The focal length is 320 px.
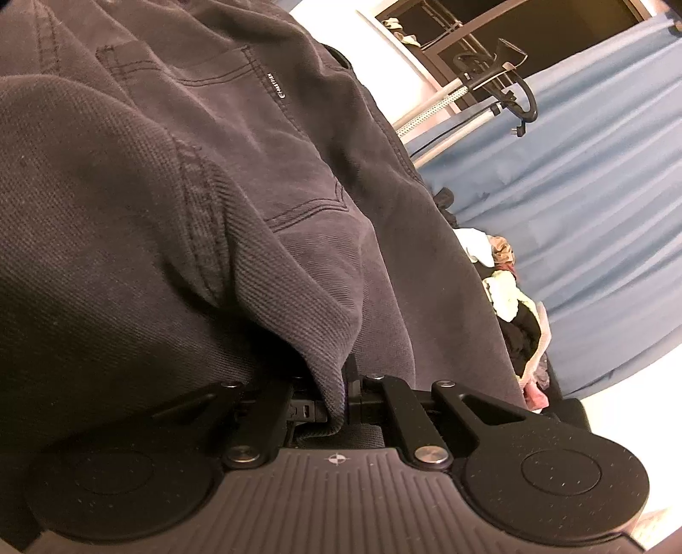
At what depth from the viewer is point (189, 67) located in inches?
6.87

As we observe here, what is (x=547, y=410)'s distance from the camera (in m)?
1.408

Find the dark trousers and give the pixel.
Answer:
(239,179)

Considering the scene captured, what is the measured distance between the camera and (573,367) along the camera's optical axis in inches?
55.21

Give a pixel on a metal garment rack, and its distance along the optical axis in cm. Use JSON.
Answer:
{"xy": [481, 81], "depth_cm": 79.9}

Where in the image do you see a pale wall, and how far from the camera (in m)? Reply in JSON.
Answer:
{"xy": [341, 21], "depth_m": 1.121}

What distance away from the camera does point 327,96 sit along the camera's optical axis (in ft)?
0.767

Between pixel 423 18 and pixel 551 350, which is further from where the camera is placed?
pixel 551 350

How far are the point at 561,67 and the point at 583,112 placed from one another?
8.69 inches

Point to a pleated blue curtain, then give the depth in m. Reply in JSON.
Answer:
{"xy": [597, 179], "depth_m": 0.999}

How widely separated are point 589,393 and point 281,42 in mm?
2163

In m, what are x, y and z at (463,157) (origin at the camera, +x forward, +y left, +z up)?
(1.189, -0.525, 0.531)

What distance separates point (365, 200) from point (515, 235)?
1287 mm

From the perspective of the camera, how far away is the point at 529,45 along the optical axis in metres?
0.963

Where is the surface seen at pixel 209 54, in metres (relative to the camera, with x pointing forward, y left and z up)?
(0.184, 0.099, 0.177)

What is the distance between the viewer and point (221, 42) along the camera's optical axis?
0.187 metres

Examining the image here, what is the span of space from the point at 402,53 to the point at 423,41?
195 mm

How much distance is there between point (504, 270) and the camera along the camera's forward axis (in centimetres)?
104.6

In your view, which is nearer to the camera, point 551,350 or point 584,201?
point 584,201

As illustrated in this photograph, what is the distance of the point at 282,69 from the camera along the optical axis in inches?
8.62

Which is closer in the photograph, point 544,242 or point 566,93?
point 566,93
